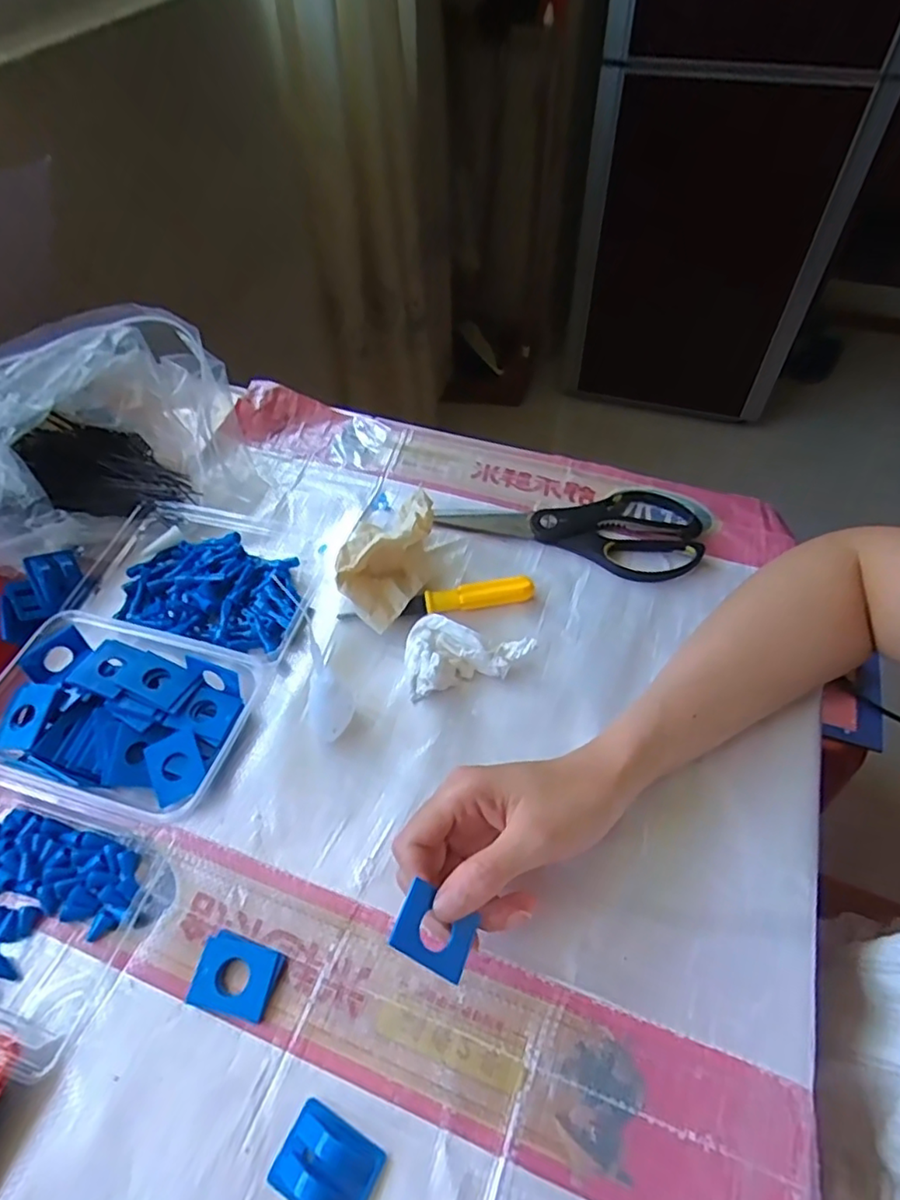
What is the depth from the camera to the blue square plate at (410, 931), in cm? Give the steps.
Edge pixels: (400, 909), (470, 952)
True size across the view ≈ 3.8 cm
Size in pixels = √((470 − 400)² + (952 − 909)²) = 82 px
Focal length ≈ 620 px
Depth = focal length × true size / size in pixels = 620 × 3.8 / 82 = 28.7 cm
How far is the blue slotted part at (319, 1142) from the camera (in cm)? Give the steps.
Edge pixels: (334, 1112), (286, 1199)
True size across the view ≈ 4.5 cm
Size in pixels = √((334 − 286)² + (1199 − 1112)²) = 99 px
Depth = focal length × true size / size in pixels = 620 × 4.5 / 99 = 28.2 cm
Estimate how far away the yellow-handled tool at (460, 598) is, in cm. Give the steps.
Edge pixels: (402, 609), (535, 589)
True size across the view ≈ 10.0 cm
Size in pixels = √((535 − 402)² + (609 − 589)²) = 134 px
Depth = focal length × true size / size in pixels = 620 × 10.0 / 134 = 46.3 cm
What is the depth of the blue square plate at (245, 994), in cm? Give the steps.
Edge pixels: (250, 940), (219, 1016)
True size across the view ≈ 4.4 cm
Size in pixels = √((250 − 219)² + (1016 − 940)²) = 82 px
Depth = focal length × true size / size in pixels = 620 × 4.4 / 82 = 33.3 cm
